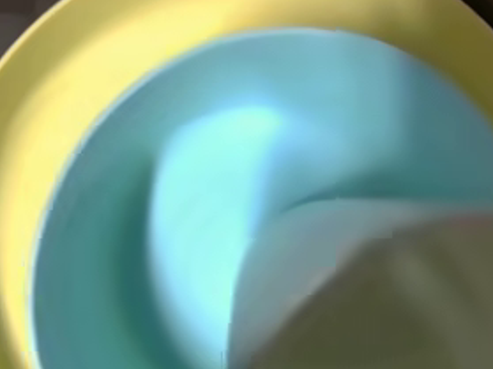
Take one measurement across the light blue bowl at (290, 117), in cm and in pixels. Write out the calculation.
Real span: about 13.9 cm
Edges: (36, 355), (435, 72)
Span in pixels = sqrt((435 - 36)^2 + (355 - 72)^2) = 489 px
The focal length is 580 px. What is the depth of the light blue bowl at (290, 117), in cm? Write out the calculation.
Distance from the camera = focal length * real span / span in pixels = 580 * 13.9 / 489 = 16.5 cm
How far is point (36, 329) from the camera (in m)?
0.154
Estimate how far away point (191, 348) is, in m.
0.174
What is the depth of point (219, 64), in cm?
16.2
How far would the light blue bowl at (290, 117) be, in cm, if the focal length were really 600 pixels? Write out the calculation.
Distance from the camera = focal length * real span / span in pixels = 600 * 13.9 / 489 = 17.1 cm
